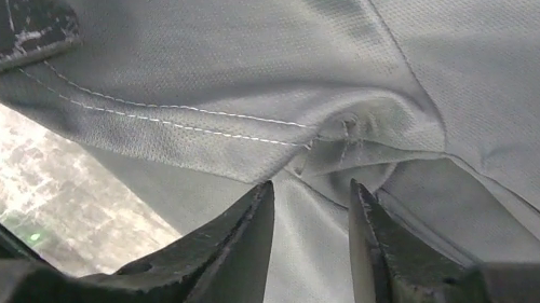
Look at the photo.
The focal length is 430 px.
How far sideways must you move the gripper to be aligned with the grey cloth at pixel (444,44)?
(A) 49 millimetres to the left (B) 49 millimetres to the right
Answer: (B)
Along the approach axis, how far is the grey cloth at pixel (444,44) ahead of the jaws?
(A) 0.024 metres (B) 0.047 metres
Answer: (B)
